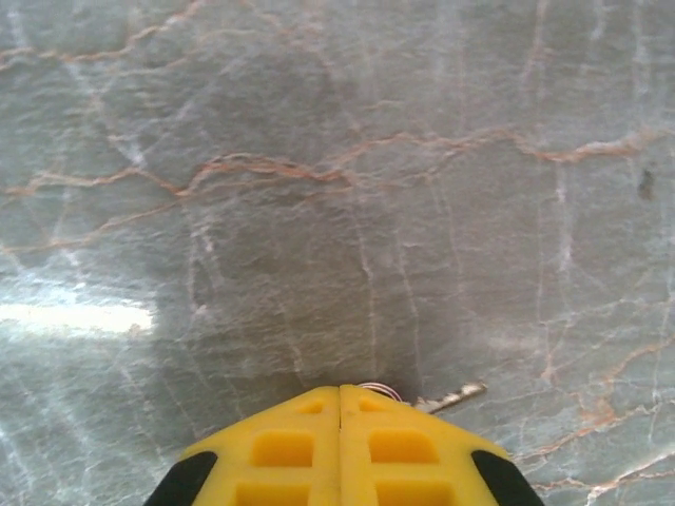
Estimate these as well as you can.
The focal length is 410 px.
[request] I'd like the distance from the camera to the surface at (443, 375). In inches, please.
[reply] 3.8
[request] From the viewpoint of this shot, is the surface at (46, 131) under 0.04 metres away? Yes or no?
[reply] no
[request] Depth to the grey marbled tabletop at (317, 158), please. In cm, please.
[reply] 7.6
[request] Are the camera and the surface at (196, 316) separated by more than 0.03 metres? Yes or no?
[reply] yes
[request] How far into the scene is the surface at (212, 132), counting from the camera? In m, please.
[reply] 0.071
